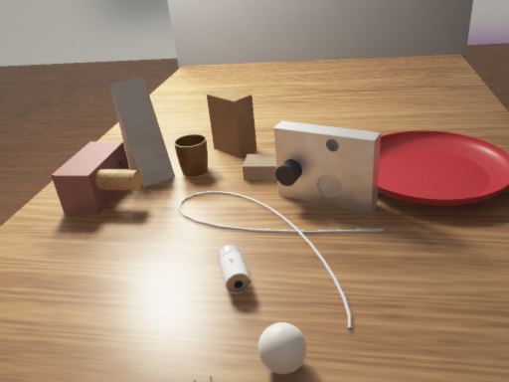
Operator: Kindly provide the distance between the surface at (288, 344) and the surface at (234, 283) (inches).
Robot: 4.5
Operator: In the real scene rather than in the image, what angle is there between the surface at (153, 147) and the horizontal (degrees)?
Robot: 66
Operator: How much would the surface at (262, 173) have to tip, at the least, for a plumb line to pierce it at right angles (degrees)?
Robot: 90
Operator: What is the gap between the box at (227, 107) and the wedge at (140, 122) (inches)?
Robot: 3.6
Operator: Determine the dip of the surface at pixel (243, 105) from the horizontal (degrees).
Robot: 90
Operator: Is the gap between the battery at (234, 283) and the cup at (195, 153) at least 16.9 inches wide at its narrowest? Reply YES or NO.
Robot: NO
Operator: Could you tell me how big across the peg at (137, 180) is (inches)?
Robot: 1.1
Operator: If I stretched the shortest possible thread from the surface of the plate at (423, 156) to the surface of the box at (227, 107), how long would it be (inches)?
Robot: 6.6
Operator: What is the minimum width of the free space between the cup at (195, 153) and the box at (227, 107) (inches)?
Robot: 1.8
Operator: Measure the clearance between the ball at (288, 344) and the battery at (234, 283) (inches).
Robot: 3.1
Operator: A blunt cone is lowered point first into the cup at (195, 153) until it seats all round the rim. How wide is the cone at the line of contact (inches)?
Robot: 1.8
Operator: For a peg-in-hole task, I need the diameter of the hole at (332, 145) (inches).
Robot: 0.6
